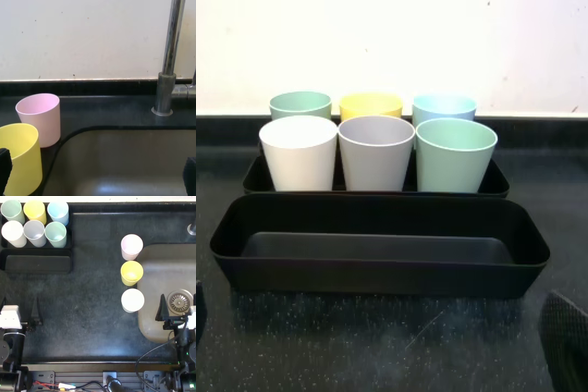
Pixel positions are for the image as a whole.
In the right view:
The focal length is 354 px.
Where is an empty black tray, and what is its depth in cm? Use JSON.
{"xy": [373, 277], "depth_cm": 27.6}
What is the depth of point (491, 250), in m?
0.33
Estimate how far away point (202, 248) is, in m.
0.34
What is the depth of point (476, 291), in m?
0.28
